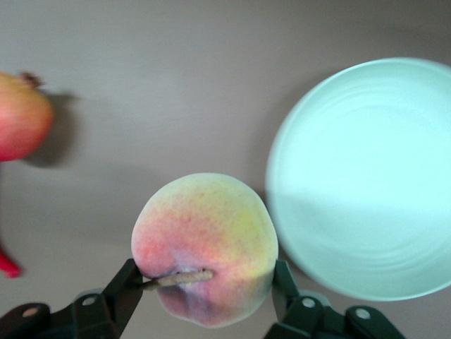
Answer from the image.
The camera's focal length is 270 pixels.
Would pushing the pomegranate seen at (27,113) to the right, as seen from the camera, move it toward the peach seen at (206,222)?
yes
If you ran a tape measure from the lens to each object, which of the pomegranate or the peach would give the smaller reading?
the peach
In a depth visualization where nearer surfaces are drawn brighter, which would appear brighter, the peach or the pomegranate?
the peach
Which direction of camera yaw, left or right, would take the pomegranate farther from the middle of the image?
right
